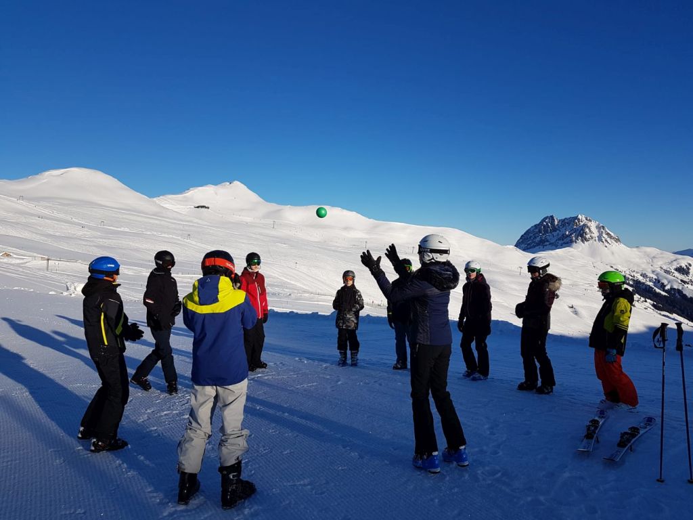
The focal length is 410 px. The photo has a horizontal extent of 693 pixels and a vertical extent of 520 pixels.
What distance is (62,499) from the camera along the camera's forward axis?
11.2 ft

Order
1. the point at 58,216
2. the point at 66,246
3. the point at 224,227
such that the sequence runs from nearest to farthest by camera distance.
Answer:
the point at 66,246
the point at 58,216
the point at 224,227

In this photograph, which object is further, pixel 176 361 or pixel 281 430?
pixel 176 361

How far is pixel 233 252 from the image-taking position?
4656cm

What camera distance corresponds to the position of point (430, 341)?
407cm

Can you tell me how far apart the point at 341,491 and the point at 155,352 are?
3.85 meters

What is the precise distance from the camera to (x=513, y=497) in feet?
11.8

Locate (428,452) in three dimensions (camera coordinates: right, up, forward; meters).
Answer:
(0.79, -1.86, 3.98)

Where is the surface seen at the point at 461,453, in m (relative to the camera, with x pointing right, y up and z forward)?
(1.14, -1.93, 4.10)

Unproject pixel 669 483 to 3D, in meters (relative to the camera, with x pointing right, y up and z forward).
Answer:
(2.97, -2.05, 3.79)

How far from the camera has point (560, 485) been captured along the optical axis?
3.78 metres

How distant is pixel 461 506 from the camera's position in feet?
11.3

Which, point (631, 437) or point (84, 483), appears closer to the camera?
point (84, 483)

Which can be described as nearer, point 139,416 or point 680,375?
point 139,416

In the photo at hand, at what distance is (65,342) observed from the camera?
31.8ft

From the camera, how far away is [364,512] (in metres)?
3.32

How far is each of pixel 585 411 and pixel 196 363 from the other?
538 centimetres

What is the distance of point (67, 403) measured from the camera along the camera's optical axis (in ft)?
18.6

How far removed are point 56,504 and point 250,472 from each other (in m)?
1.55

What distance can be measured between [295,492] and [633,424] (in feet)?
14.0

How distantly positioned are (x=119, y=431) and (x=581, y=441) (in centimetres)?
535

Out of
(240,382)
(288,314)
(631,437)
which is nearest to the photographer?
(240,382)

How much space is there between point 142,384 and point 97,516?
3443mm
